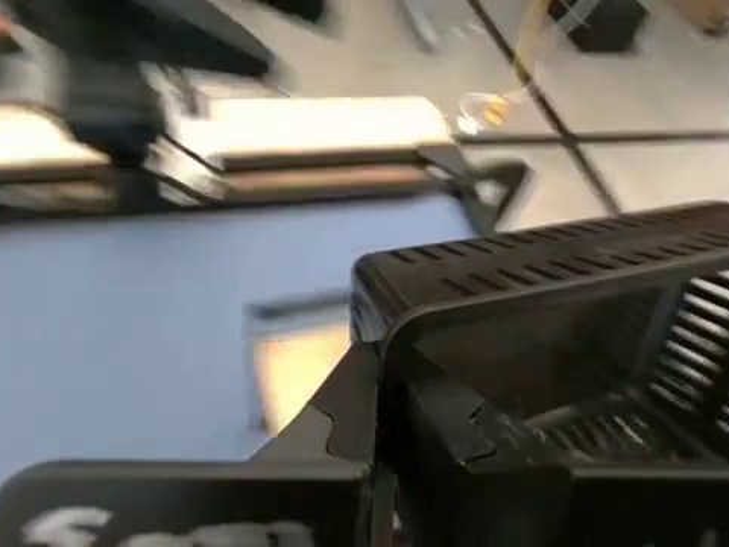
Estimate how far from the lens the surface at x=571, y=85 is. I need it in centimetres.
254 cm.

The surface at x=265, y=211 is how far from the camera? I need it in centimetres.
53 cm.

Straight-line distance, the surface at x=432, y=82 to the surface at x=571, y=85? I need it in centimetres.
75 cm.

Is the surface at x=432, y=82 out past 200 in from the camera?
No.

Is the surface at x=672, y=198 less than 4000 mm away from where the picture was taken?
Yes.

